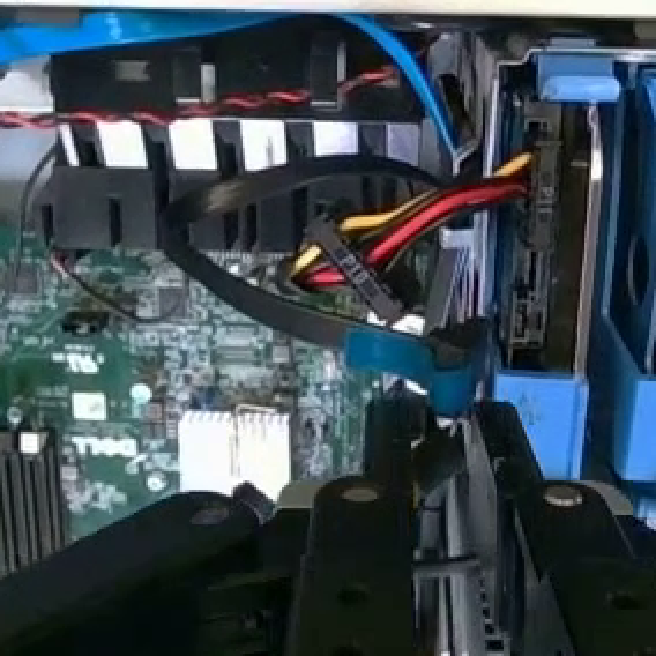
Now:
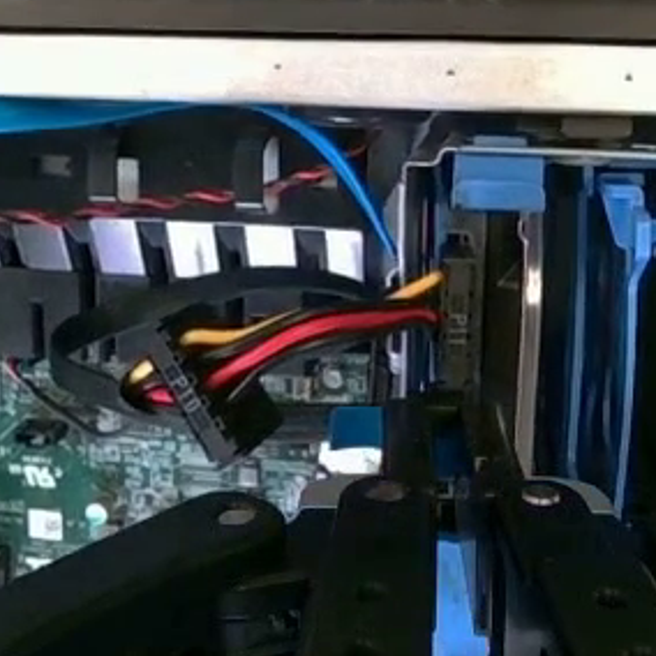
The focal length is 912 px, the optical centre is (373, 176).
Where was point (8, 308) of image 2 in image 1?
[85, 204]
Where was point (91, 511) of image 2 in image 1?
[134, 391]
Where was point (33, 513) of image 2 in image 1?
[77, 397]
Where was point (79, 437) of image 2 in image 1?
[120, 325]
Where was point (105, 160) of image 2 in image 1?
[189, 65]
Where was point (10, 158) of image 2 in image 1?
[91, 65]
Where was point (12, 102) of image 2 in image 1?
[146, 14]
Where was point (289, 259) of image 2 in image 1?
[352, 150]
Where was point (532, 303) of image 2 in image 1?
[595, 179]
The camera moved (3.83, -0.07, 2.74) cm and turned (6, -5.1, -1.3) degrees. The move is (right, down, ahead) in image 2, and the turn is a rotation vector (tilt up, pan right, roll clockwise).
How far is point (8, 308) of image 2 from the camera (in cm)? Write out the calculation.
Match in image 1: (85, 204)
Lens distortion: small
With the camera's turn undone = (85, 204) rotated by (-6, 5.1, 1.3) degrees = (169, 293)
Shift in x = 169 − 8 = 161 px
Pixels from centre = 169 − 373 = -204 px
Depth = (focal length × move right − pixels from centre × move ahead) ÷ shift = (912 × 3.83 − (-204) × 2.74) ÷ 161 = (3492.96 − (-558.96)) ÷ 161 = 4051.92 ÷ 161 = 25.2 cm
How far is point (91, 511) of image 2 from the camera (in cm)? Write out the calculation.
Match in image 1: (134, 391)
Lens distortion: small
With the camera's turn undone = (134, 391) rotated by (-6, 5.1, 1.3) degrees = (207, 485)
Shift in x = 207 − 91 = 116 px
Pixels from centre = 207 − 373 = -166 px
Depth = (focal length × move right − pixels from centre × move ahead) ÷ shift = (912 × 3.83 − (-166) × 2.74) ÷ 116 = (3492.96 − (-454.84)) ÷ 116 = 3947.8 ÷ 116 = 34.0 cm
